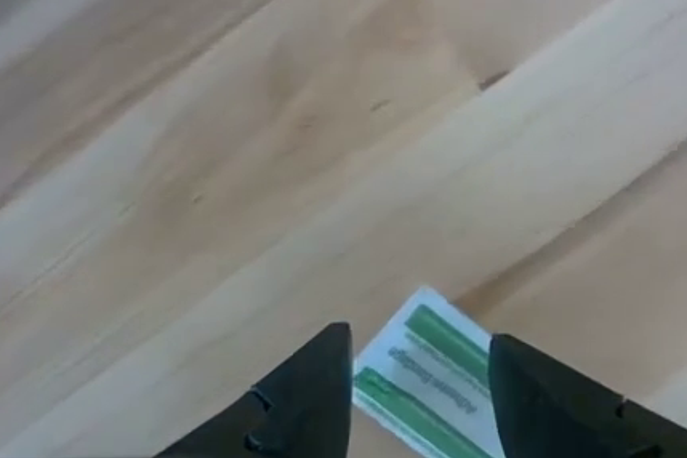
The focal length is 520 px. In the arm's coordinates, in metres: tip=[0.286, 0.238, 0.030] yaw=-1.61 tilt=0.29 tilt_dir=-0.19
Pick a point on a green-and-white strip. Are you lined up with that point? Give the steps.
Green-and-white strip: at (421, 393)
Spot straight below the gripper: (411, 336)
Gap right in the picture ≈ 0.003 m
Gap up in the picture ≈ -0.015 m
Picture right, in the arm's axes = (cos(yaw), sin(yaw)) = (cos(-1.61), sin(-1.61)) = (-0.039, -0.999)
Picture up, in the arm's axes = (-sin(yaw), cos(yaw)) = (0.999, -0.039)
Move = gap right × picture right + gap up × picture up = 0.003 × (-0.039, -0.999) + (-0.015) × (0.999, -0.039) = (-0.015, -0.002) m
Target = tip + move = (0.286, 0.238) + (-0.015, -0.002) = (0.271, 0.236) m
Distance to move = √((-0.015)² + (-0.002)²) = 0.015 m
Lined up (within 0.02 m)? 0.015 < 0.02, so yes
